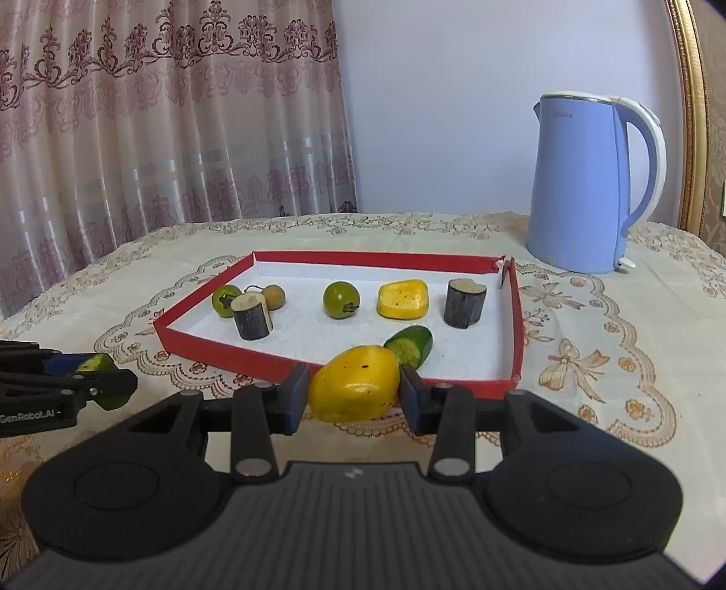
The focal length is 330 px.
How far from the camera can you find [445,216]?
0.622 m

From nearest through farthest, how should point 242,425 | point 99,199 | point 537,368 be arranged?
point 242,425, point 537,368, point 99,199

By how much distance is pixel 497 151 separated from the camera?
0.997 meters

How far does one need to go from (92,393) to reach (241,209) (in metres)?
1.025

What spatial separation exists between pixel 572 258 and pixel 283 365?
1.208ft

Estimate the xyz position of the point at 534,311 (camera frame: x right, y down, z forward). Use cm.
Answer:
(17.8, 2.4, 29.8)

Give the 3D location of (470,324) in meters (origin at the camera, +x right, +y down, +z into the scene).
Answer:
(0.105, 0.033, 0.288)

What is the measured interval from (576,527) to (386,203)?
1.383 m

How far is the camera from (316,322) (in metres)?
0.322

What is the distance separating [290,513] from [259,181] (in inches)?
46.17

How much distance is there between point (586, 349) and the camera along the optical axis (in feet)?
0.773

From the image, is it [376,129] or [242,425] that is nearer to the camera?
[242,425]

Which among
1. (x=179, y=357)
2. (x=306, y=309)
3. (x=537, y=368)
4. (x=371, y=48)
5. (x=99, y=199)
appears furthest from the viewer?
(x=371, y=48)

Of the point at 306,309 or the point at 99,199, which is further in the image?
the point at 99,199

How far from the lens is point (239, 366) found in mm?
256

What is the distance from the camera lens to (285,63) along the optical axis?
3.537 ft

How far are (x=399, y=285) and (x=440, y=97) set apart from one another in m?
1.006

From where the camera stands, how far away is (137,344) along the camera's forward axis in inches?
12.42

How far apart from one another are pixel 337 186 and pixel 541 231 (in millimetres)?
1119

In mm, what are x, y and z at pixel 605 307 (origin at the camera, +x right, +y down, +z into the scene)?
(268, 21, 286)

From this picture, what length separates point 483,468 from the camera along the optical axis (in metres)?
0.160

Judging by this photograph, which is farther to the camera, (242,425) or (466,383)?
(466,383)

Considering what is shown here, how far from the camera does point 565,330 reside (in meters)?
0.262
